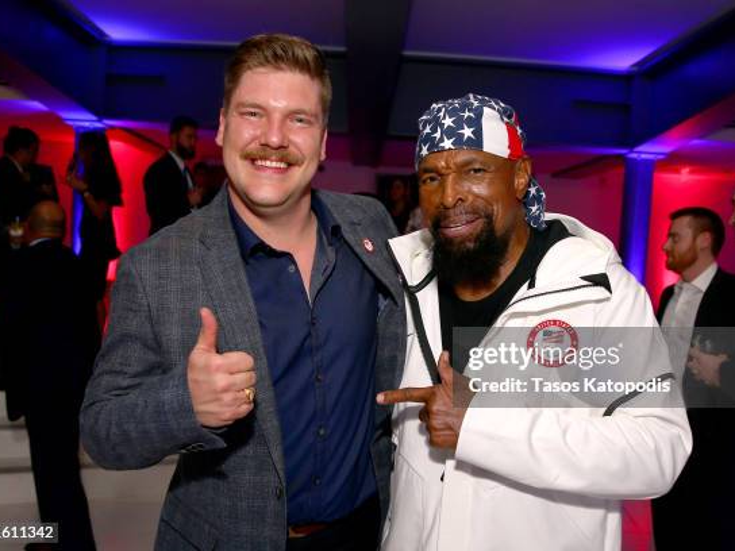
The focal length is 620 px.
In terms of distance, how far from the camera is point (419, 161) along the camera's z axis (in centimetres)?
188

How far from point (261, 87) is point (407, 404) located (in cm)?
94

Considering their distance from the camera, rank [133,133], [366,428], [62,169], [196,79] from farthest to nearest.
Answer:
1. [62,169]
2. [133,133]
3. [196,79]
4. [366,428]

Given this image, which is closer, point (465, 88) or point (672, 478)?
point (672, 478)

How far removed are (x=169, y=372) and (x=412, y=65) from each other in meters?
7.00

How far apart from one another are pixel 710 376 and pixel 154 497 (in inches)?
146

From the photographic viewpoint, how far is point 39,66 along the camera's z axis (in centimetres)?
588

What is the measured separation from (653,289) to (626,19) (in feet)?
24.4

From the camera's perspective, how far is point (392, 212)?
5.65 metres

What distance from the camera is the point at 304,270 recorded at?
1696mm

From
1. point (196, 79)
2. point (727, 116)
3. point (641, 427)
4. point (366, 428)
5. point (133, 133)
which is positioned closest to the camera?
point (641, 427)

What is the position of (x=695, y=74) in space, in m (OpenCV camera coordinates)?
(3.30, -2.02, 6.21)

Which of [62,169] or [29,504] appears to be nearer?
[29,504]

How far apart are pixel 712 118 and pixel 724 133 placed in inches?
109

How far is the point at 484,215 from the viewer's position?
180 centimetres

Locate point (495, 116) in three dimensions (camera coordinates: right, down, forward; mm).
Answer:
(375, -466, 1819)

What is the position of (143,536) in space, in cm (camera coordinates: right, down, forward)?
(-137, 160, 384)

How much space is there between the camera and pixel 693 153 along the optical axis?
32.3 feet

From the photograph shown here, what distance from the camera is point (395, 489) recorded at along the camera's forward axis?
1.73 meters

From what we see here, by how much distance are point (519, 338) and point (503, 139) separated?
610 mm

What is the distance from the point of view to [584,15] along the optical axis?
5829 millimetres

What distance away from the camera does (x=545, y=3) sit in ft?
18.3

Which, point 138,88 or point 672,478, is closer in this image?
point 672,478
